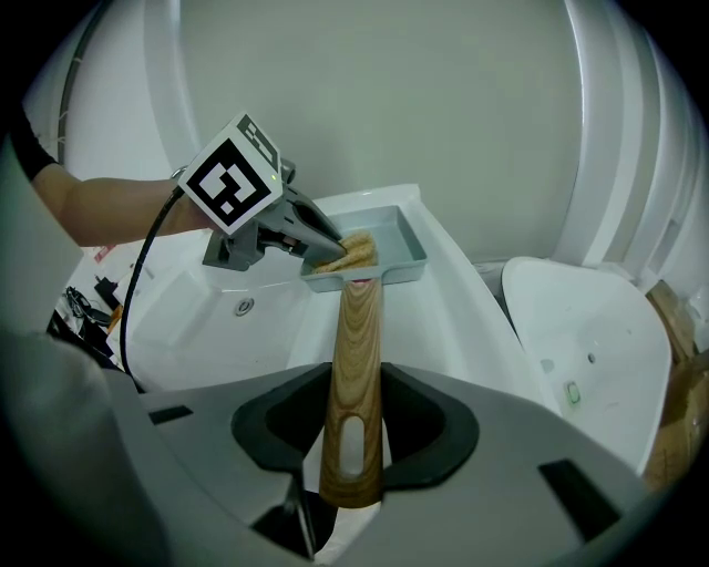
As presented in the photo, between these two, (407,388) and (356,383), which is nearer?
(407,388)

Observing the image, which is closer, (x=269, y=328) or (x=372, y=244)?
(x=372, y=244)

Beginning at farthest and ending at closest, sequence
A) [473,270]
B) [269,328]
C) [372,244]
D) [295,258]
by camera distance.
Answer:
[295,258] → [269,328] → [372,244] → [473,270]

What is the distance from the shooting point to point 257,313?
40.6 cm

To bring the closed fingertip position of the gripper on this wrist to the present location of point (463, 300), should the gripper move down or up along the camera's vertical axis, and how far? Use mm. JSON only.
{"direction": "up", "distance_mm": 33}

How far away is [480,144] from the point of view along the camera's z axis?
366 mm

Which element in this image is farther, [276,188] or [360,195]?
[360,195]

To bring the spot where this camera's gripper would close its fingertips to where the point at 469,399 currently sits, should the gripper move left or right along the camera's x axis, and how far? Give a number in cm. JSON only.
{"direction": "right", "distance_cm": 5.5}

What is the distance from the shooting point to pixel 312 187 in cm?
52.0

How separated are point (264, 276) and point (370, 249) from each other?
0.379 metres

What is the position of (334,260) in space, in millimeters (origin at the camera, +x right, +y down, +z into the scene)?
(-30, -28, 224)

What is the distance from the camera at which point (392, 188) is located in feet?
1.295

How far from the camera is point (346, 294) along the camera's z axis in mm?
138

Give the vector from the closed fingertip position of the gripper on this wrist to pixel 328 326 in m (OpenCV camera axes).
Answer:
(-0.025, -0.001, 0.084)

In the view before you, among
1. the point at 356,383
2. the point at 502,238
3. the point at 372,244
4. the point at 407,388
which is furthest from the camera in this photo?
the point at 502,238

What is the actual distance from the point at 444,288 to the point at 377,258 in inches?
3.77

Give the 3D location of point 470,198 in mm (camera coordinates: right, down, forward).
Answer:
(403, -293, 490)

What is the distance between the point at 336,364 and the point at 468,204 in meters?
0.664

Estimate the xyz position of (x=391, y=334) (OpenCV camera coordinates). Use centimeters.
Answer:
(3.7, 5.6, 16.7)

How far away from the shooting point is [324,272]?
0.222 metres

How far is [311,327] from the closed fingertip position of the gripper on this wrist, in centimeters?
10.0

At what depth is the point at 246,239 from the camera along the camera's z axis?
14.1 cm

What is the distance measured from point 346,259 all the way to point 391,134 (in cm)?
45.6

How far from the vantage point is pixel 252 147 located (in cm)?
8.8

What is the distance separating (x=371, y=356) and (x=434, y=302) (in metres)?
0.117

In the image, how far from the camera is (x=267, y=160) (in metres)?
0.105

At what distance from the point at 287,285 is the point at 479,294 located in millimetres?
446
